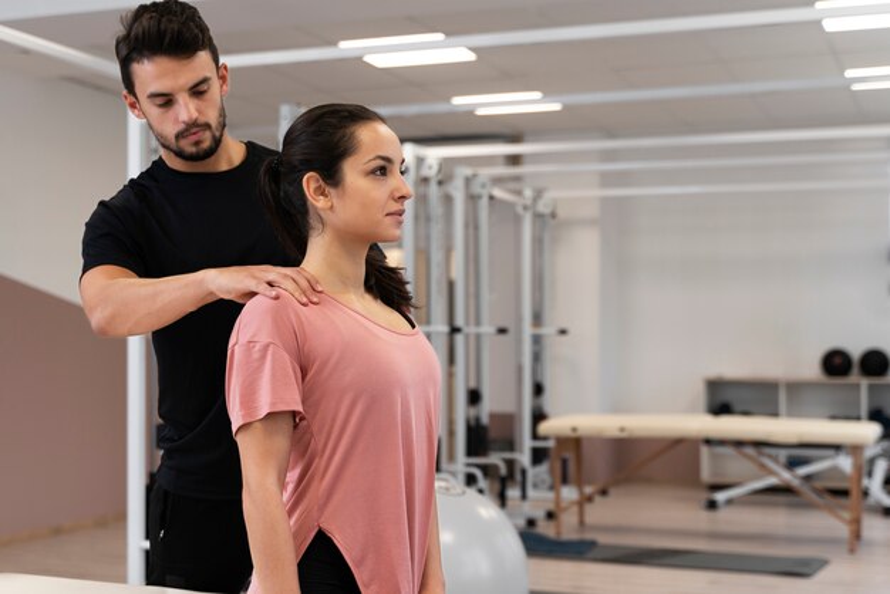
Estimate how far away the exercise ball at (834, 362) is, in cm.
773.0
